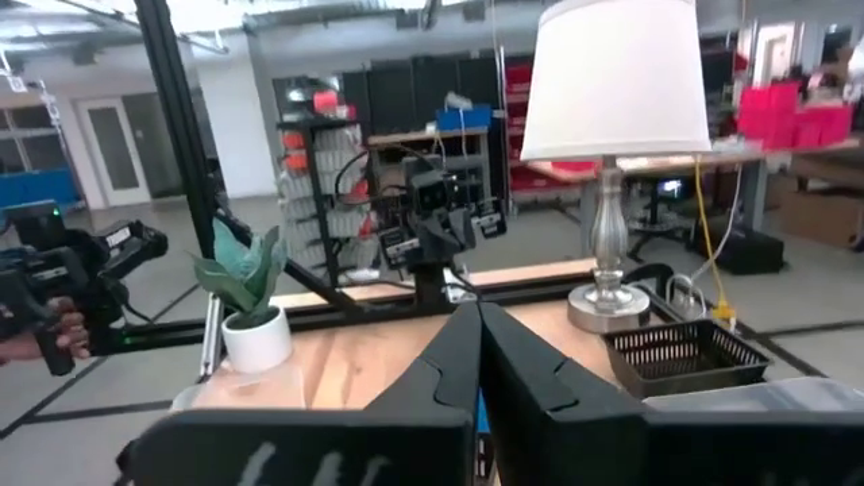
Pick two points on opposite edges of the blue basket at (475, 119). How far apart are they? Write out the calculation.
Actual size: about 54.7 cm
Opposite edges: (436, 121), (491, 115)
Size in the image = sqrt((491 - 436)^2 + (121 - 115)^2) = 55 px
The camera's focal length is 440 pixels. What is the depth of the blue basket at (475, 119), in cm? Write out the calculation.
Depth = focal length * actual size / size in the image = 440 * 54.7 / 55 = 437.6 cm
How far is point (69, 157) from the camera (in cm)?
446.4
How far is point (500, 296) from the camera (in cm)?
79.8
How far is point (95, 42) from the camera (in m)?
4.402
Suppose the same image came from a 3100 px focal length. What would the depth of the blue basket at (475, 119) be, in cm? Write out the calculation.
Depth = focal length * actual size / size in the image = 3100 * 54.7 / 55 = 3083.1 cm
